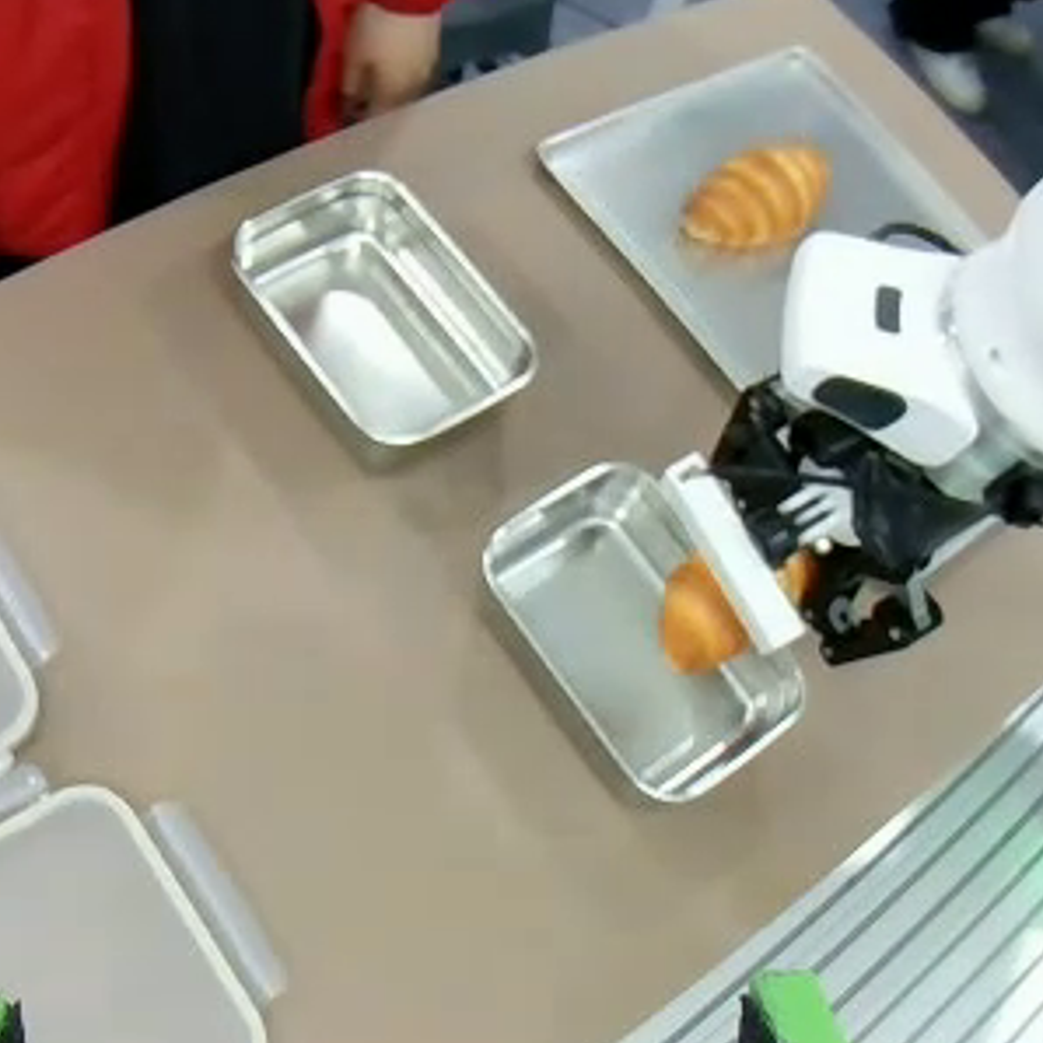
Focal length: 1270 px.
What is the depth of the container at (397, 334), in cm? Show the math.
Actual size: about 18.2 cm
Edge pixels: (290, 200), (466, 422)
Size in the image = sqrt((466 - 290)^2 + (422 - 200)^2) = 283 px
Distance from the camera = focal length * actual size / size in the image = 1270 * 18.2 / 283 = 81.7 cm
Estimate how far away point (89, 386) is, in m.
0.76
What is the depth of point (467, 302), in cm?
77.9
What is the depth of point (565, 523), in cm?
75.4
